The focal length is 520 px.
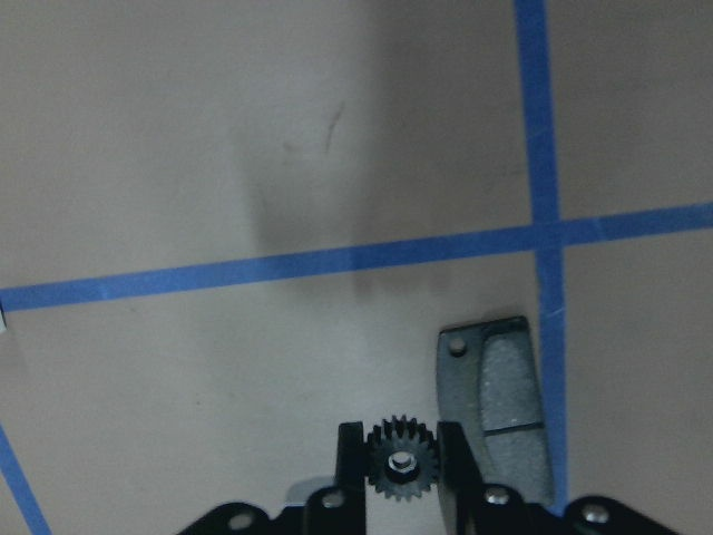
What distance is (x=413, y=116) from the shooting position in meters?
0.178

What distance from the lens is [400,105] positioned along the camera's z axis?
177 millimetres

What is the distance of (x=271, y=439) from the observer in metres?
0.226

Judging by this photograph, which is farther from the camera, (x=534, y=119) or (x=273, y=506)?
(x=273, y=506)

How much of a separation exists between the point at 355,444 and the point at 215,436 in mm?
107

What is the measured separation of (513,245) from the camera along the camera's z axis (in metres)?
0.193

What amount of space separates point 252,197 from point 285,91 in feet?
0.129

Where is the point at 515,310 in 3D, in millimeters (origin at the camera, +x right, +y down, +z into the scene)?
(61, 16, 202)

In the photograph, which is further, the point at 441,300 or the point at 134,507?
the point at 134,507

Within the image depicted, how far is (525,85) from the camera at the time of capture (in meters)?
0.174

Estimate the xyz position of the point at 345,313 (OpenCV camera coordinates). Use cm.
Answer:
(-0.5, 1.7, 20.4)

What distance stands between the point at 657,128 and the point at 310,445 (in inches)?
7.22

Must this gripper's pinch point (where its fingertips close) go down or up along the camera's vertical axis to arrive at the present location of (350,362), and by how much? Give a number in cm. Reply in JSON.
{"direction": "up", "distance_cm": 1.9}

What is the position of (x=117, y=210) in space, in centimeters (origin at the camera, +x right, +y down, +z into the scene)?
(-9.0, -2.2, 19.2)

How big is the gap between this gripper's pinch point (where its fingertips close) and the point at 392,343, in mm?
55

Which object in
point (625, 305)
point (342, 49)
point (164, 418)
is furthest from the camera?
point (164, 418)

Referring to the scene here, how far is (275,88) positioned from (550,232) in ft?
0.365

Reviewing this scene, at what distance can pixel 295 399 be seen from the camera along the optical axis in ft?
0.718

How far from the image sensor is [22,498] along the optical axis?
0.791 ft

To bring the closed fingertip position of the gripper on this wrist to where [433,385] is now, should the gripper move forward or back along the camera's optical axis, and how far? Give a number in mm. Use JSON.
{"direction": "forward", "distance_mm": 54}

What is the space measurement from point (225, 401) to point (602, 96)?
0.610 ft

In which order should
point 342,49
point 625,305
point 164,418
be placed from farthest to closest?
point 164,418 > point 625,305 > point 342,49

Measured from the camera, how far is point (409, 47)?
17.1cm

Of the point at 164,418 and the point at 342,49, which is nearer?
the point at 342,49

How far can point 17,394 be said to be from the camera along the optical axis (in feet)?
0.726

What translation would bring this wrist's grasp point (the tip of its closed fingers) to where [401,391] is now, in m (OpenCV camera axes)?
(0.005, -0.006, 0.056)

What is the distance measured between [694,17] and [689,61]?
14 mm
